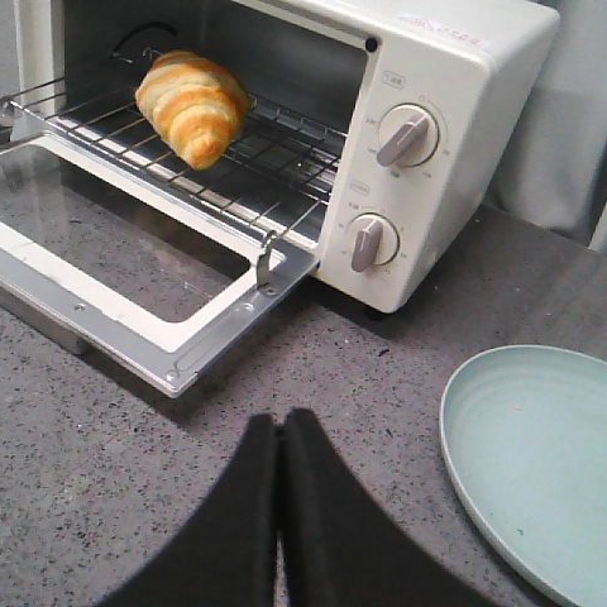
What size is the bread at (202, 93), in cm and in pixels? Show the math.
Physical size ~ 7.0 cm
Endpoints: (161, 135), (226, 70)
Apparent size = sqrt((226 - 161)**2 + (135 - 70)**2) = 92 px
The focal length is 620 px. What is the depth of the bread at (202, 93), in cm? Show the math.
Distance = focal length * physical size / apparent size = 620 * 7.0 / 92 = 47.2 cm
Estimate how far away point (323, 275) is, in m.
0.44
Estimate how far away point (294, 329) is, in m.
0.44
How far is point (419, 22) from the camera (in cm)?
35.6
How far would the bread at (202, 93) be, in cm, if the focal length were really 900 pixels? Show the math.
Distance = focal length * physical size / apparent size = 900 * 7.0 / 92 = 68.5 cm
